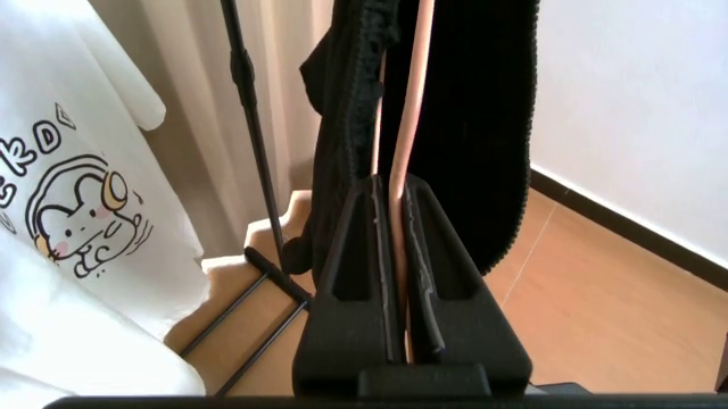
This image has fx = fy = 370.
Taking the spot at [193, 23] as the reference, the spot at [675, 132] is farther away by 347 mm.
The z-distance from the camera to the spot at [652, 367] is 1110 mm.
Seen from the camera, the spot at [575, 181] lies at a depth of 1374 mm.
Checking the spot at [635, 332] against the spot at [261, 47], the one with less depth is the spot at [261, 47].
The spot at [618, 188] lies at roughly 1282 mm from the camera.
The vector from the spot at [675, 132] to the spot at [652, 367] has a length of 706 mm.
